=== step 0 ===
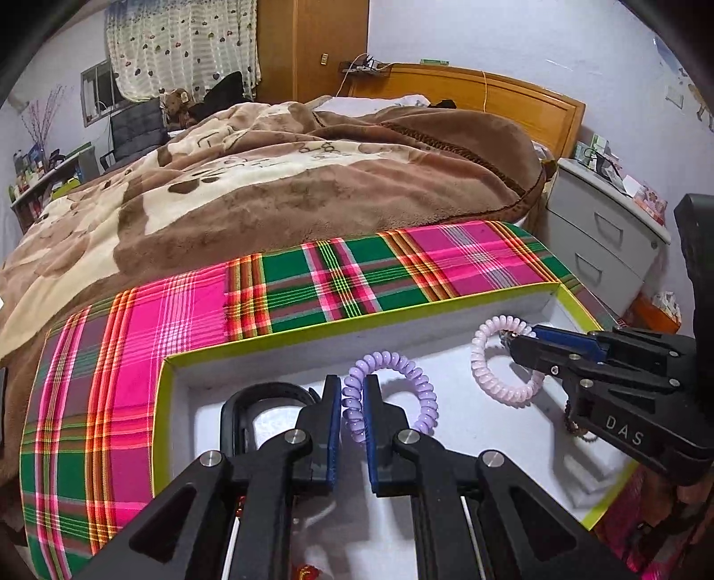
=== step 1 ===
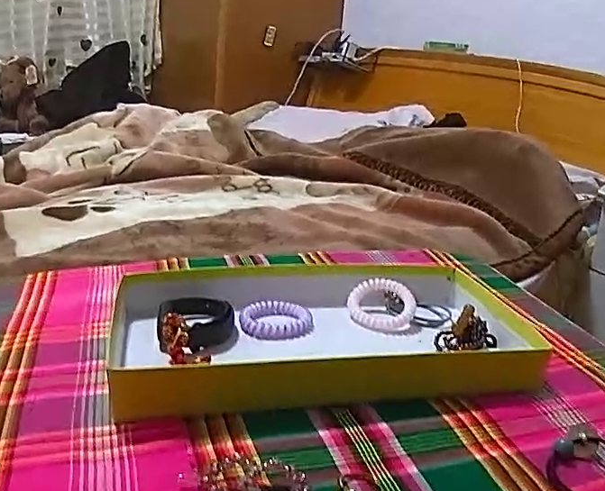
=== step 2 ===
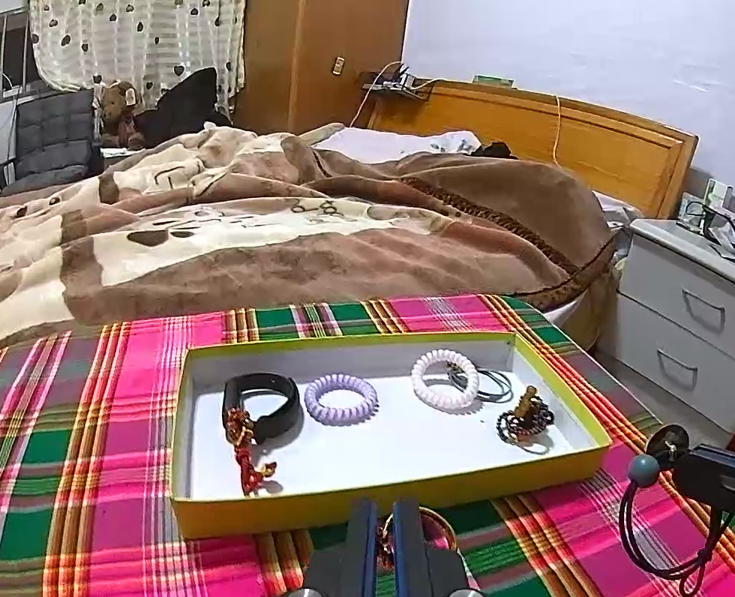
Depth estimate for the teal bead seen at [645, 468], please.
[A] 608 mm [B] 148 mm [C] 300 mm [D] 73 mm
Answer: B
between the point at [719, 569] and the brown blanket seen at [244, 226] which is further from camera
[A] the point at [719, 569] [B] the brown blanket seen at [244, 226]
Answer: B
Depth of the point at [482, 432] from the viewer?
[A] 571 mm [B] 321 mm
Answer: B
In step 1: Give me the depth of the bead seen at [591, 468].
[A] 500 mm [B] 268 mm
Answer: B
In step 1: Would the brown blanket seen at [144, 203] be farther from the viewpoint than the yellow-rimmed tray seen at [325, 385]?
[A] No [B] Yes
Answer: B
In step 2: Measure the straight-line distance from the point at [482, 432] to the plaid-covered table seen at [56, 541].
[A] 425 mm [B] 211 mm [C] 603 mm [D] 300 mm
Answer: D
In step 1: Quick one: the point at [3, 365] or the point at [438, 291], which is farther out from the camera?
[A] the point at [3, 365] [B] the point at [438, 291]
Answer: B
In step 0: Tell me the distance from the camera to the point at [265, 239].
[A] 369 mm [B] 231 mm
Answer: A
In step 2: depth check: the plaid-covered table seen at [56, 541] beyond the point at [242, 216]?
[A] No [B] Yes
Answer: A
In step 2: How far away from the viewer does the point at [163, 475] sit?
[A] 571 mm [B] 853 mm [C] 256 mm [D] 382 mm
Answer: C
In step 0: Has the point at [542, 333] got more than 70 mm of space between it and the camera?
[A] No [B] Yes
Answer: B
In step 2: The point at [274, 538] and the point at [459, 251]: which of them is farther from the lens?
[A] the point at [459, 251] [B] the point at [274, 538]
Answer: A
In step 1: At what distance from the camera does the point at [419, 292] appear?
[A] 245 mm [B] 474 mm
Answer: B
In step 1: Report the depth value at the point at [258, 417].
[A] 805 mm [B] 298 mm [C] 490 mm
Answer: B
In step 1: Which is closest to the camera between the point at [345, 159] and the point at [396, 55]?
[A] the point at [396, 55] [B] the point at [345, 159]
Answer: B
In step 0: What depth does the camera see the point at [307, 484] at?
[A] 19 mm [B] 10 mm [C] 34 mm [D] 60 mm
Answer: D
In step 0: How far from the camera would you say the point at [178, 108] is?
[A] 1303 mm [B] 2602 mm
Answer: A
